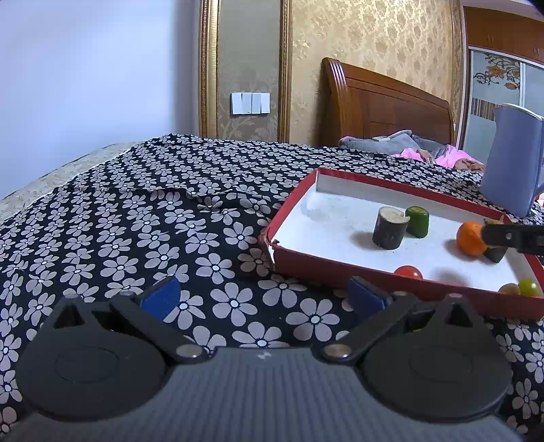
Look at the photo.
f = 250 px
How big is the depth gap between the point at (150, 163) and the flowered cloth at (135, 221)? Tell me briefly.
21.6 centimetres more distance.

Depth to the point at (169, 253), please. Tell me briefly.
23.1 centimetres from the camera.

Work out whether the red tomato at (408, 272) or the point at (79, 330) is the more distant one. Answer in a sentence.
The red tomato at (408, 272) is further away.

